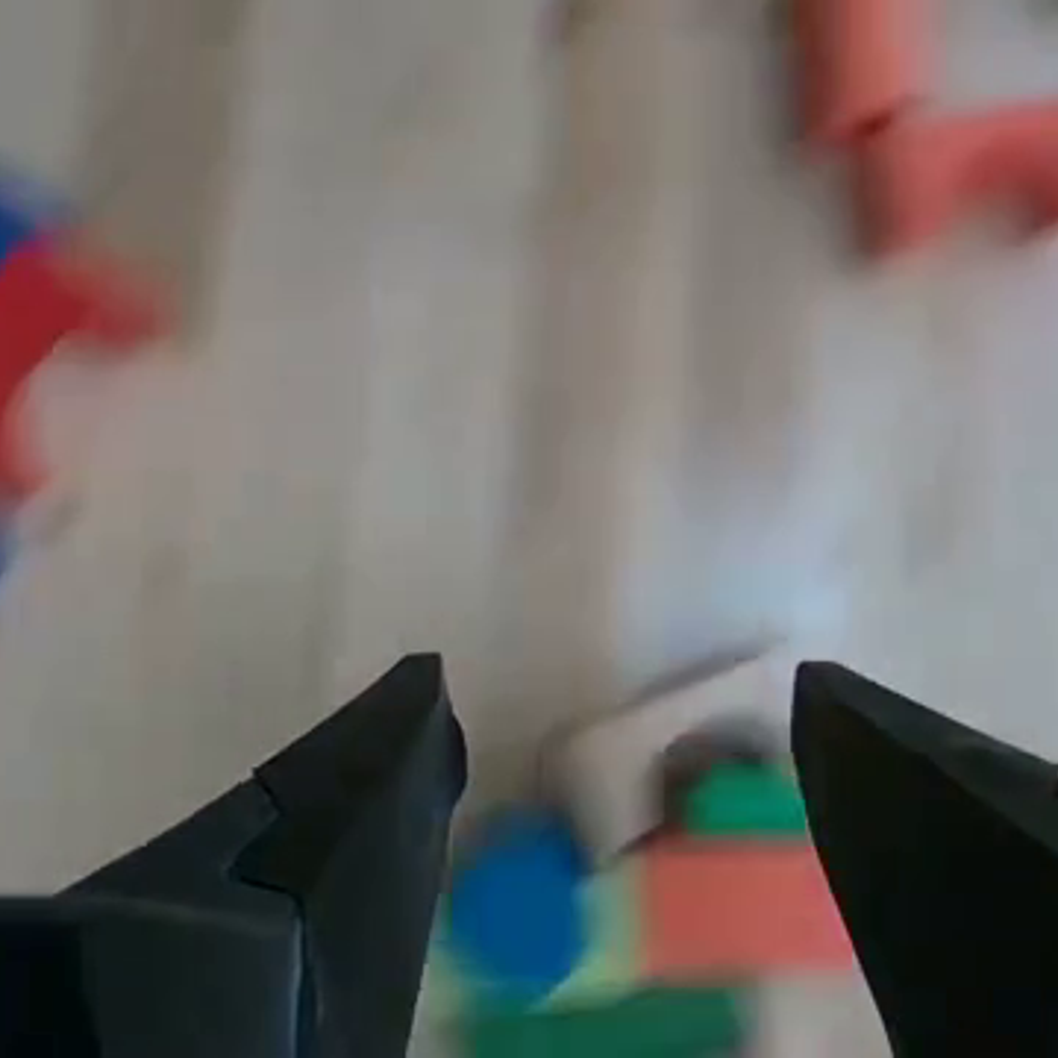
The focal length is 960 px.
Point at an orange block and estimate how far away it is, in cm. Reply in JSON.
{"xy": [742, 921], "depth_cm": 22.4}
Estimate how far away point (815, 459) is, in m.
0.27
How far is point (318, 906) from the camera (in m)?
0.06
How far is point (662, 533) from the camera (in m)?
0.27
